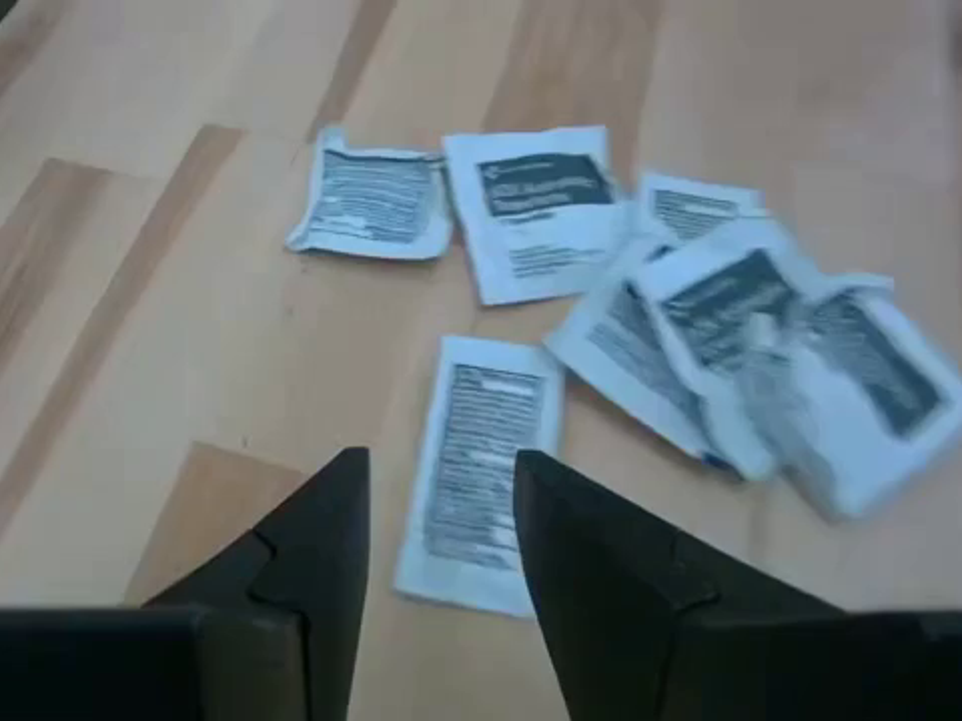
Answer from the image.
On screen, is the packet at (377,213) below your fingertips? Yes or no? No.
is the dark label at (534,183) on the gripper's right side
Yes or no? Yes
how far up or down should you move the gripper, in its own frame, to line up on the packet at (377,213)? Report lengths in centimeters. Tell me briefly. It's 3 centimeters up.
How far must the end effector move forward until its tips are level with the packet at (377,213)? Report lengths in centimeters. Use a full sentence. To be level with the packet at (377,213), the gripper must still advance 9 centimeters.
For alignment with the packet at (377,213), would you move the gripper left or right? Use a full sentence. The lateral correction needed for the packet at (377,213) is to the left.
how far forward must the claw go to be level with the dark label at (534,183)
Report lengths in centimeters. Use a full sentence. The axial distance from the jaws to the dark label at (534,183) is 10 centimeters.
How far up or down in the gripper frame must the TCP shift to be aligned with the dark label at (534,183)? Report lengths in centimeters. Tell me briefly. It's 4 centimeters up in the gripper's frame.
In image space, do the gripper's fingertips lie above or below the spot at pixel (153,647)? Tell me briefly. In the image, the gripper's fingertips are above the spot at pixel (153,647).
